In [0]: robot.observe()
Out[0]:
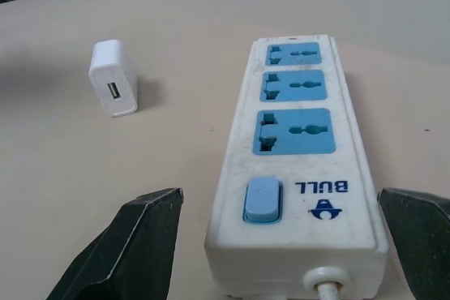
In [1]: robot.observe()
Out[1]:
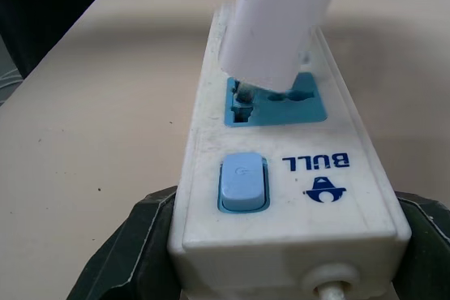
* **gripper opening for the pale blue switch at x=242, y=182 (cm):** 1.1
